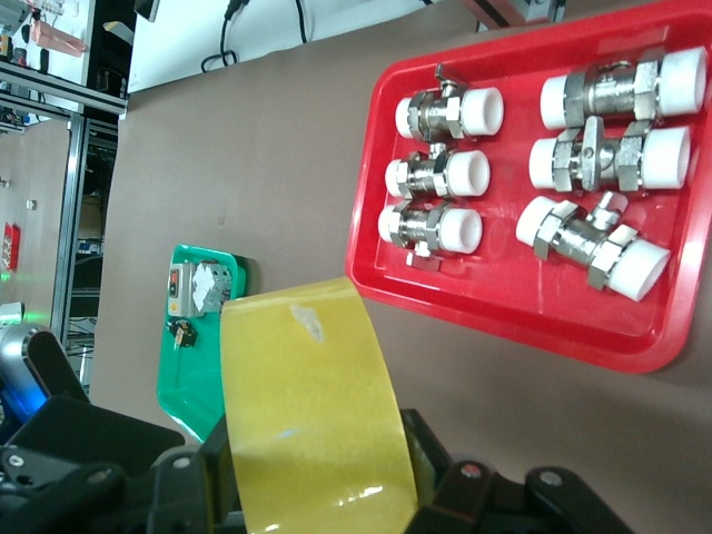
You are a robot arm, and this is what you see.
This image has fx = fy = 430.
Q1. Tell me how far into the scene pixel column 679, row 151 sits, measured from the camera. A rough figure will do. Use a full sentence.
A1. The distance between the lens and pixel column 679, row 151 is 277 millimetres.

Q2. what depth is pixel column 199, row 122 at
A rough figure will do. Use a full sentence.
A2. By my estimate, pixel column 199, row 122 is 863 millimetres from the camera.

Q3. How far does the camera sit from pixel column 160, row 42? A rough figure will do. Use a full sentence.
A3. The distance from the camera to pixel column 160, row 42 is 1035 millimetres.

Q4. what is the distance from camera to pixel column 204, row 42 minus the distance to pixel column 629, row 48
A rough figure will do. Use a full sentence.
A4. The depth offset of pixel column 204, row 42 relative to pixel column 629, row 48 is 544 millimetres.

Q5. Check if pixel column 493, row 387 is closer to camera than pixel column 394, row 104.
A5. yes

